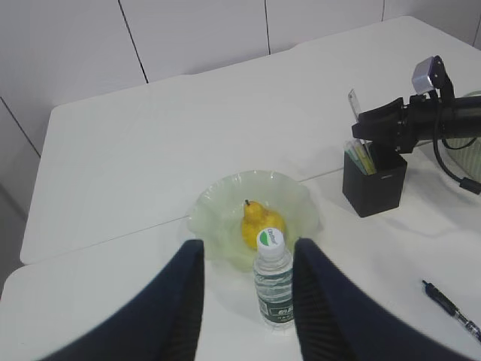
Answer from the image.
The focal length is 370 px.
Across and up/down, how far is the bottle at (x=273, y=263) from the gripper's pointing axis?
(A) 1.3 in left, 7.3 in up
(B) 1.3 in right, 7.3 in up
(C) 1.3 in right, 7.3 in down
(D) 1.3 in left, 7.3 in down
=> (C)
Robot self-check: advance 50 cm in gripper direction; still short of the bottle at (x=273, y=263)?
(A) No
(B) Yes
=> (A)
